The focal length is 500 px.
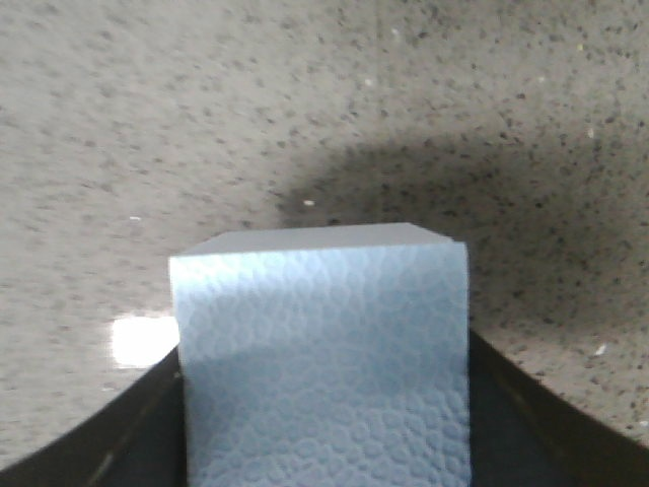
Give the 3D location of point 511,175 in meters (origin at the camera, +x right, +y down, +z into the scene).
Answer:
(0.068, -0.020, 0.180)

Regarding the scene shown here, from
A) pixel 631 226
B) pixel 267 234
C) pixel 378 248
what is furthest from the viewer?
pixel 631 226

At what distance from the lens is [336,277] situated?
0.324 feet

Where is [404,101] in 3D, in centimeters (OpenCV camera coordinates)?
(3.0, -4.7, 18.0)

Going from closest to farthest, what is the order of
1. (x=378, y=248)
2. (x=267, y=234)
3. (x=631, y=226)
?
(x=378, y=248)
(x=267, y=234)
(x=631, y=226)

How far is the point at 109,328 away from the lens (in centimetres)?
19.7

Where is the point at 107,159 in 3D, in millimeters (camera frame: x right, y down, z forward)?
(-81, -27, 191)

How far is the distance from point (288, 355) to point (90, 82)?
14.3cm

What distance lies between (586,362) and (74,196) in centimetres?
20.1

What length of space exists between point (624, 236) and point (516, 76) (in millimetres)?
68

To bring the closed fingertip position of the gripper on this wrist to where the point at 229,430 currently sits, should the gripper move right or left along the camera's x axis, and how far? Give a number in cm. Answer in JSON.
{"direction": "left", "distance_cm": 2.1}

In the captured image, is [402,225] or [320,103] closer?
[402,225]

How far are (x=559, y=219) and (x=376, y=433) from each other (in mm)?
117

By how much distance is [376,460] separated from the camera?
0.332ft

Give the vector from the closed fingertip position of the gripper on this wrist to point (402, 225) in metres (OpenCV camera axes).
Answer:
(0.021, -0.034, 0.033)

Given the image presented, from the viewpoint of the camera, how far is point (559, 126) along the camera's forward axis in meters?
0.177

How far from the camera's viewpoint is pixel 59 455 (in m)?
0.070

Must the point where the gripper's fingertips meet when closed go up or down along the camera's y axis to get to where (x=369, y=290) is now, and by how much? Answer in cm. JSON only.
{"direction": "up", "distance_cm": 2.0}

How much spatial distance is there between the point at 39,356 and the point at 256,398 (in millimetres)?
141

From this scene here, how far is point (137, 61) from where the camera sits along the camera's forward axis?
18.6 centimetres

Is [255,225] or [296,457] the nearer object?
[296,457]

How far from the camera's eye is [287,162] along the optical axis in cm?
18.6

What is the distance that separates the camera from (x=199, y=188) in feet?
0.620

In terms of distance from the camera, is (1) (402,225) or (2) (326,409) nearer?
(2) (326,409)

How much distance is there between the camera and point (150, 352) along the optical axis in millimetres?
196

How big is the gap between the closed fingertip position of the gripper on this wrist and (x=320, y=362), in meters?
0.017

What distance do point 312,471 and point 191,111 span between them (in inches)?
5.30
